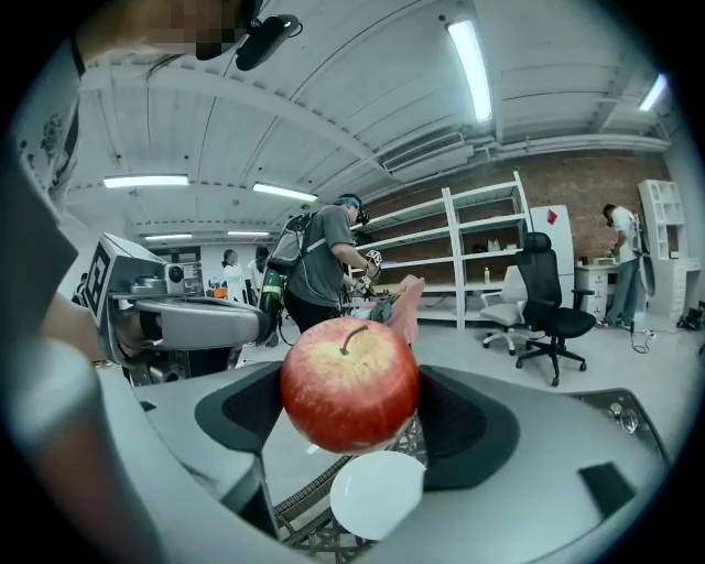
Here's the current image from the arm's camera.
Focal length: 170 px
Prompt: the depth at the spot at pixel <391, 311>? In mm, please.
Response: About 1244 mm.

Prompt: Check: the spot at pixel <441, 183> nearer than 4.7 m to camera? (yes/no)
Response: Yes.

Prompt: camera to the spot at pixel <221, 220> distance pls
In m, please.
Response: About 3.428 m.

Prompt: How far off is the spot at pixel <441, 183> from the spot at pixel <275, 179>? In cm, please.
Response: About 286.7 cm.

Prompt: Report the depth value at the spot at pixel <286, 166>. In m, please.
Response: About 2.231 m.

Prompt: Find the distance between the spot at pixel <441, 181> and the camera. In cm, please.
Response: About 242.6 cm.

